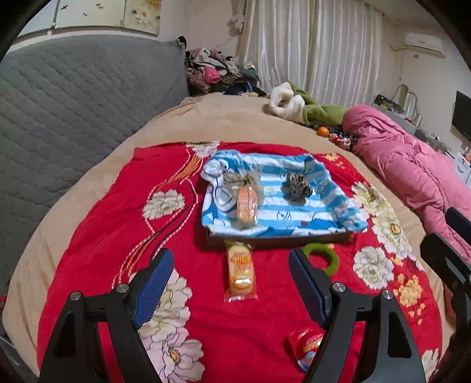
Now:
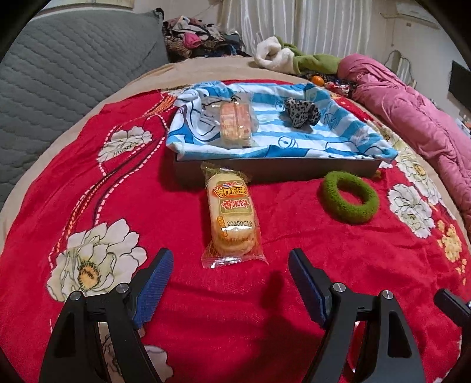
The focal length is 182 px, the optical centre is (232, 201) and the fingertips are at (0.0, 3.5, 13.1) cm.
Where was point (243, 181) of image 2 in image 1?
[248, 251]
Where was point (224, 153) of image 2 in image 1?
[238, 234]
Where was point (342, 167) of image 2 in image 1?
[319, 239]
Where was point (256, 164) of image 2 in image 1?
[258, 240]
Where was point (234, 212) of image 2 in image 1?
[242, 272]
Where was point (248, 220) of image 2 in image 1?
[249, 278]
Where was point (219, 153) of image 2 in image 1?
[235, 234]
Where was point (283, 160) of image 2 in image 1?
[275, 238]
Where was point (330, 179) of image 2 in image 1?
[306, 250]
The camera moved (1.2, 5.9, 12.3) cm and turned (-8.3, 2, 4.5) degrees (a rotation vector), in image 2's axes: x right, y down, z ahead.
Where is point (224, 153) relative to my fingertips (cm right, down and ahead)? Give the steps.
Match in image 1: (238, 234)
Lens distortion: small
With the camera's turn undone = (238, 234) rotated by (8.3, -2, -4.5) degrees = (233, 207)
Disparity in y = 207 - 153 = 54 px
Pixels from centre = 207 - 201 = 6 px
Depth = (focal length * move down - pixels from centre * move ahead) / disparity = (182 * 5.9 - 6 * 12.3) / 54 = (1073.8 - 73.8) / 54 = 1000 / 54 = 18.5 cm
Right of the camera: about -0.9 cm
Down from the camera: about -5.0 cm
Offset = (right, down, depth) - fingertips = (-0.9, -5.0, 18.5) - (0.0, 3.5, 13.1) = (-0.9, -8.5, 5.4) cm
Would the fingertips close on that exact spot? no
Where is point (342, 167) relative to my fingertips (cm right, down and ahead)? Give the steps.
Match in image 1: (319, 239)
Lens distortion: too large to triangulate
Estimated depth: about 20.7 cm
Right of the camera: about 14.6 cm
Down from the camera: about -4.5 cm
Offset = (right, down, depth) - fingertips = (14.6, -4.5, 20.7) - (0.0, 3.5, 13.1) = (14.6, -8.0, 7.6) cm
Would the fingertips close on that exact spot? no
